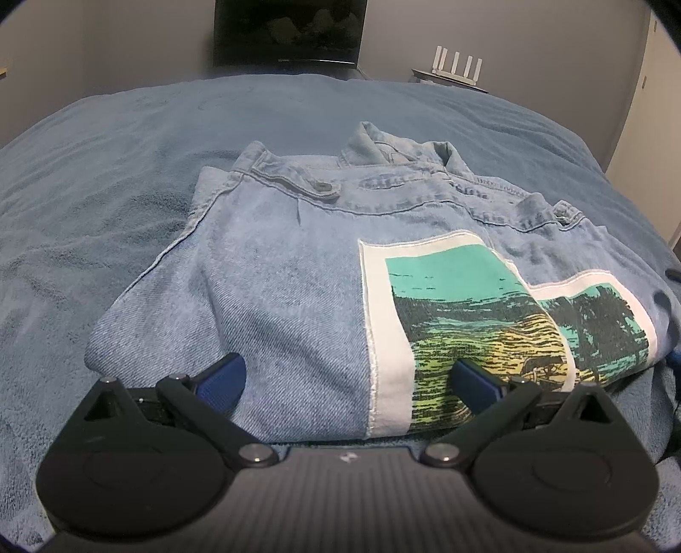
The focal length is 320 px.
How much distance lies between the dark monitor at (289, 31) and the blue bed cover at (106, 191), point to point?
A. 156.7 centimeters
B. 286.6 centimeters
A. 156.7 centimeters
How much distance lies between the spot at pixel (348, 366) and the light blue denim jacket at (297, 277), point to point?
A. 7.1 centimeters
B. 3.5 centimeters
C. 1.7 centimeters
A. 7.1 centimeters
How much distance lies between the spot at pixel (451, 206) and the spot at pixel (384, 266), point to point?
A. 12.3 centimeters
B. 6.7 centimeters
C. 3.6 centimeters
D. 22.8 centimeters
A. 12.3 centimeters
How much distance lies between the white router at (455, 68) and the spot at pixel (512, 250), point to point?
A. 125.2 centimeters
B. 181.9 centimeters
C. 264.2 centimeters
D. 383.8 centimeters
B. 181.9 centimeters
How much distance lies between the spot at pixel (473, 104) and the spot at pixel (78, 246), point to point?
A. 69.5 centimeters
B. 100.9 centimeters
B. 100.9 centimeters
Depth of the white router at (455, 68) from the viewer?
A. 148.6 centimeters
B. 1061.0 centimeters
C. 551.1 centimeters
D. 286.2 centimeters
A. 148.6 centimeters
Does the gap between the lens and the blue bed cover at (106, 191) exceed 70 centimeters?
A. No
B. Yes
A. No
